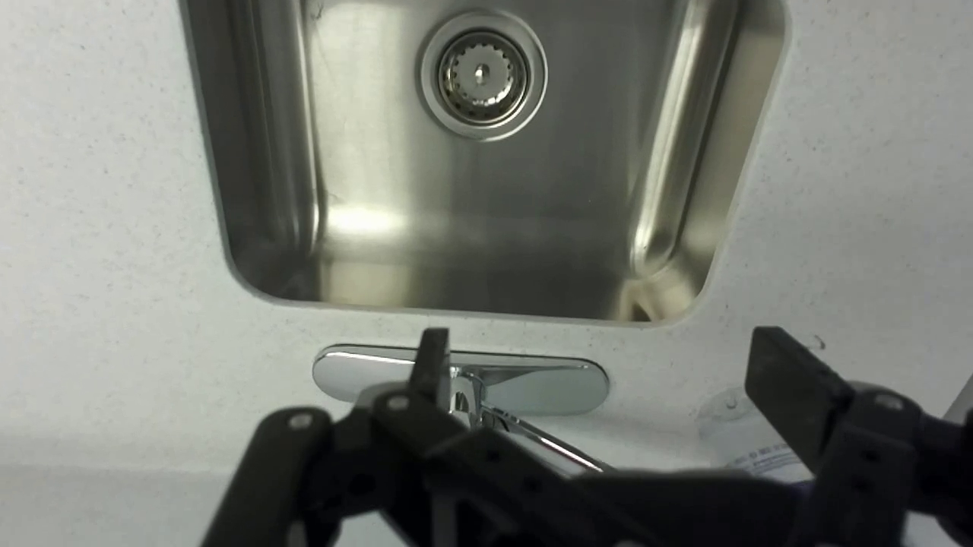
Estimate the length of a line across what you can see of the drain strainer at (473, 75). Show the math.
Real size ≈ 11.7 cm
Opposite edges: (419, 75), (545, 75)
Size in pixels = 545 − 419 = 126 px
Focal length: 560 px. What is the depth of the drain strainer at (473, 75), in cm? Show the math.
Depth = focal length × real size / size in pixels = 560 × 11.7 / 126 = 52.0 cm
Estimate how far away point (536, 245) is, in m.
0.59
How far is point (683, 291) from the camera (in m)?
0.50
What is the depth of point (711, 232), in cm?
46.2
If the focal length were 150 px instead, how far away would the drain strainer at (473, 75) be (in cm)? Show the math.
Depth = focal length × real size / size in pixels = 150 × 11.7 / 126 = 13.9 cm
